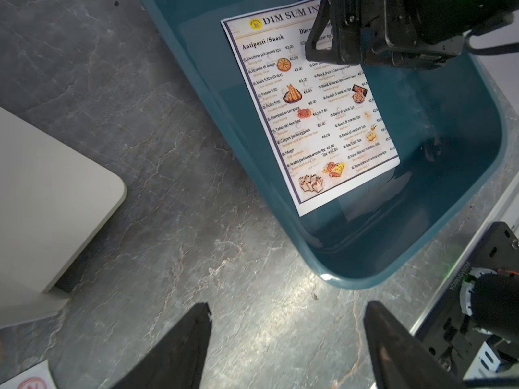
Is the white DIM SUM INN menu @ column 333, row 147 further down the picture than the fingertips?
no
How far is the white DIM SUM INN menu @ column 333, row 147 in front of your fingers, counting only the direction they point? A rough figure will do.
approximately 7 in
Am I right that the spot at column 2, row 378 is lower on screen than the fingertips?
yes
